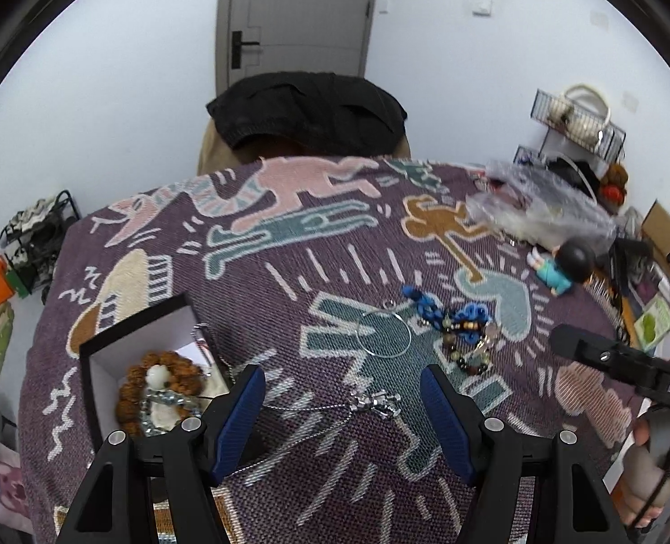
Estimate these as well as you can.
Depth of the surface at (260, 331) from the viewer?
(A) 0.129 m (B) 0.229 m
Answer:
(B) 0.229 m
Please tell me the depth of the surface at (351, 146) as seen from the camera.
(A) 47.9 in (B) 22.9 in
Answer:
(B) 22.9 in
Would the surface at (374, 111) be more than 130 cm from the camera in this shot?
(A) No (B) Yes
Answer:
(A) No
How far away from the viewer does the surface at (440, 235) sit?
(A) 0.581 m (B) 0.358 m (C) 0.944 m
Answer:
(B) 0.358 m
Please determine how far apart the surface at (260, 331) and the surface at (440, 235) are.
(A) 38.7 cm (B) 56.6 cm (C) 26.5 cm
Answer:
(C) 26.5 cm
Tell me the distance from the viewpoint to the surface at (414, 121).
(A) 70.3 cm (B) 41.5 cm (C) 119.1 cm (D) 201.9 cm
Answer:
(C) 119.1 cm
